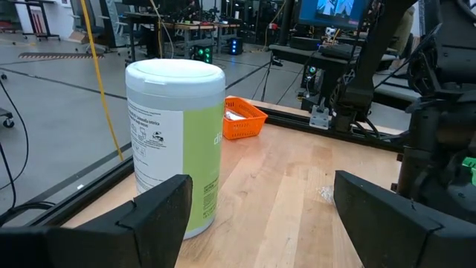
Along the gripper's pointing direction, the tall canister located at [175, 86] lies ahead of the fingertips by 5 inches.
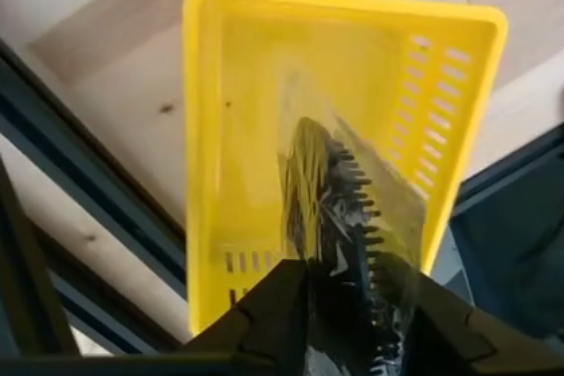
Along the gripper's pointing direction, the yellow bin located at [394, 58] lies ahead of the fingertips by 5 inches.
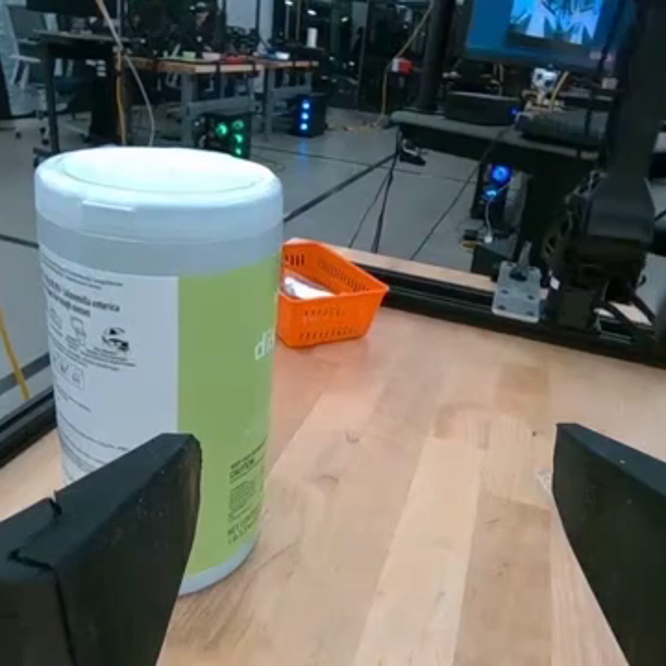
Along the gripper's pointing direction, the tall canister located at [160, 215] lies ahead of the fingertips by 5 inches.
